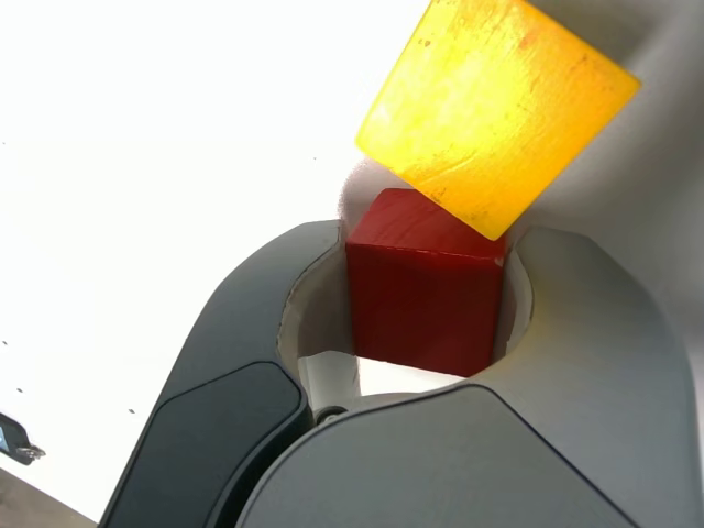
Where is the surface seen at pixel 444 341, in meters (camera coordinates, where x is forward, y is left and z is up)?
(0.112, -0.025, -0.020)

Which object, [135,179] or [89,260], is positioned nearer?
[135,179]

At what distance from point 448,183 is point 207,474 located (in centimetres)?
7.3

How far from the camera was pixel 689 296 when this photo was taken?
0.419 feet

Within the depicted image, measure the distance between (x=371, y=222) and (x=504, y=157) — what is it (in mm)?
40

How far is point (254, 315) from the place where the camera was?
8.5 centimetres

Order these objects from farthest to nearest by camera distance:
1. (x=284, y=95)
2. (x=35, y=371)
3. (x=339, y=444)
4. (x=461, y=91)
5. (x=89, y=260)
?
(x=35, y=371) → (x=89, y=260) → (x=284, y=95) → (x=461, y=91) → (x=339, y=444)

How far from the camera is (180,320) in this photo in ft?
0.720

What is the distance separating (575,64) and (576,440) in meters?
0.064

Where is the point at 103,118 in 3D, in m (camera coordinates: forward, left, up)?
(0.169, 0.097, 0.058)

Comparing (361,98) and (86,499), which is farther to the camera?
(86,499)

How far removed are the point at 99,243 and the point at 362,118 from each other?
0.153 meters

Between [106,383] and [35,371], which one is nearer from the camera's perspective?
[106,383]

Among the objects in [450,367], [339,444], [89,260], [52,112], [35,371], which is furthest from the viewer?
[35,371]

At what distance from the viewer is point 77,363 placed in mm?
284

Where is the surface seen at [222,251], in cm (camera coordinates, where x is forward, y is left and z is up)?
(18.4, 5.4, 0.6)

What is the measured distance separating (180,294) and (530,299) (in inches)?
6.85

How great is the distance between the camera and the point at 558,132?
8.3cm

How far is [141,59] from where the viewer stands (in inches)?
5.89

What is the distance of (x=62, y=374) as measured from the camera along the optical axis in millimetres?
300

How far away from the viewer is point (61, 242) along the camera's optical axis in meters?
0.221

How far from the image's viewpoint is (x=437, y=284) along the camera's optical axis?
105 millimetres
